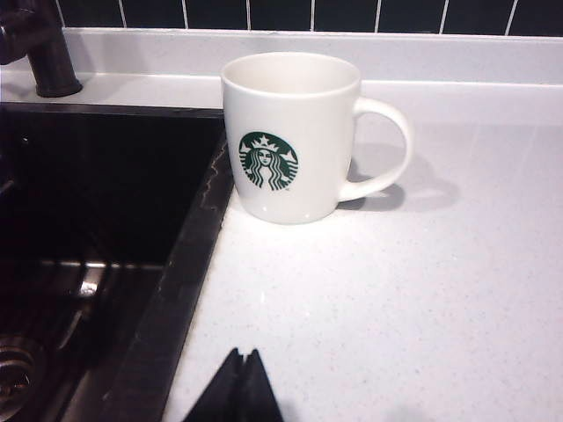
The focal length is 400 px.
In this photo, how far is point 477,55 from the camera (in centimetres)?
48.4

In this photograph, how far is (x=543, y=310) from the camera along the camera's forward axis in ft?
0.700

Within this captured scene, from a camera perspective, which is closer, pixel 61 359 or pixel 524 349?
pixel 524 349

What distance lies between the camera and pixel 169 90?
1.571ft

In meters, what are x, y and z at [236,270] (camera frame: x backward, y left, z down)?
(-0.237, 0.030, 0.036)

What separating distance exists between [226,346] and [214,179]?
152 millimetres

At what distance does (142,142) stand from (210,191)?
0.541ft

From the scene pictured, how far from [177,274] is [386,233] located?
0.135 m

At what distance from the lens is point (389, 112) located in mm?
238

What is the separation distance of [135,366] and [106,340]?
285mm

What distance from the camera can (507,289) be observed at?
0.225 metres

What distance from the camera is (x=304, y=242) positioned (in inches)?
10.13

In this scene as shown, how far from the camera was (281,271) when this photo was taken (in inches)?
9.30

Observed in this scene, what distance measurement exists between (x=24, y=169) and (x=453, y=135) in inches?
17.79

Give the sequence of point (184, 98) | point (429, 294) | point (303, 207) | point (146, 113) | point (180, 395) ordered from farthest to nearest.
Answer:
1. point (184, 98)
2. point (146, 113)
3. point (303, 207)
4. point (429, 294)
5. point (180, 395)

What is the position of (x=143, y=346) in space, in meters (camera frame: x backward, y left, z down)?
(-0.192, 0.068, 0.066)

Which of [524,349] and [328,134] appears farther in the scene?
[328,134]

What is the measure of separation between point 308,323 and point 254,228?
8.4cm

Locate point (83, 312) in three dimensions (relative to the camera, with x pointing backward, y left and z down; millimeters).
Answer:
(-460, 233, 118)

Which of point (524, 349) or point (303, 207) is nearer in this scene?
point (524, 349)

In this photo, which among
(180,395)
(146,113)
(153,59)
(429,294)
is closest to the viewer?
(180,395)

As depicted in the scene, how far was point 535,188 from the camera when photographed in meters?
0.308

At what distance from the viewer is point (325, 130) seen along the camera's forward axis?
23.0 cm
